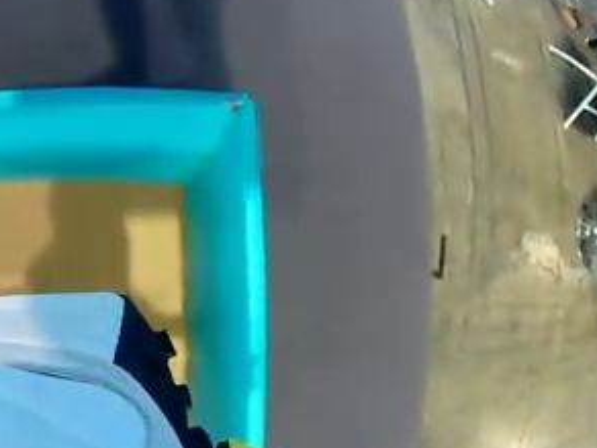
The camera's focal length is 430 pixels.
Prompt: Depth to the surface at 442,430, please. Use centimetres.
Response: 149.7 centimetres.

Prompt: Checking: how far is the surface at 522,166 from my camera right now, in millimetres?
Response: 1711 millimetres.

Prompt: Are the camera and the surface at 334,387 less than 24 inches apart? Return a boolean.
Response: True

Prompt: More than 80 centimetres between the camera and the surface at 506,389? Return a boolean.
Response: True

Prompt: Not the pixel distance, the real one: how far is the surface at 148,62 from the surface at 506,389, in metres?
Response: 1.913 metres.

